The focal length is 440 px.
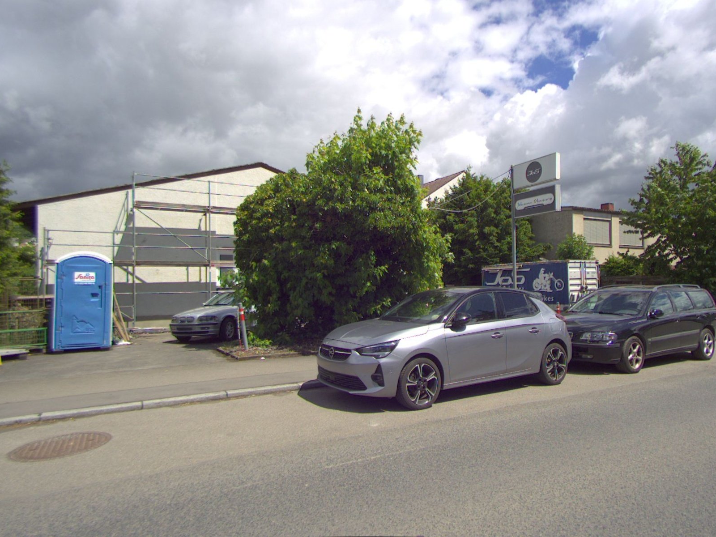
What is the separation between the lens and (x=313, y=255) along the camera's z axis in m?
9.04

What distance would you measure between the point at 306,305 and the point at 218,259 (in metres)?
8.64

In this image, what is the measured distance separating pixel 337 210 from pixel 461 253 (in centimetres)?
2186

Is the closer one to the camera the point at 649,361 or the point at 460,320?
the point at 460,320

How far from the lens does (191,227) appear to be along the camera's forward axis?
687 inches

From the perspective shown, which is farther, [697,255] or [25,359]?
[697,255]

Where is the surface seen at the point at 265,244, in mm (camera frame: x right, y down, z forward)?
(-2026, -509, 9756)

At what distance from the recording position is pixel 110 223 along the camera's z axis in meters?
16.1

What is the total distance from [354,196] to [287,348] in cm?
321

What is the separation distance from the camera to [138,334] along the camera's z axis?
14.1 m

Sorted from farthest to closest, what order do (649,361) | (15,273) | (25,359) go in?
(15,273), (25,359), (649,361)

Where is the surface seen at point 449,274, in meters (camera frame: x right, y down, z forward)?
(6.36, 0.38, 30.49)

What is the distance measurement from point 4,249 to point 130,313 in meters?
5.30

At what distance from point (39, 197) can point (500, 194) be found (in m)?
23.5

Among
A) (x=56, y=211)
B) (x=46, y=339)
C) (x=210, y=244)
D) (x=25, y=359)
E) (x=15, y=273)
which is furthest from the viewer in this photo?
(x=210, y=244)

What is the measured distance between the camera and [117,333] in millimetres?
12684

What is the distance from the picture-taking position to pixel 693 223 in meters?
17.9

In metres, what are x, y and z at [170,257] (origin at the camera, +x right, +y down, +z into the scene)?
(-7.12, -0.40, 17.06)

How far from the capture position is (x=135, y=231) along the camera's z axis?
16040mm

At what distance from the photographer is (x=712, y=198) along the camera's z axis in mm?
17866

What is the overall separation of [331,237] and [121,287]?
10.6m

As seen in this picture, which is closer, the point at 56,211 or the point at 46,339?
the point at 46,339

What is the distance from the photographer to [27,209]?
52.6 ft
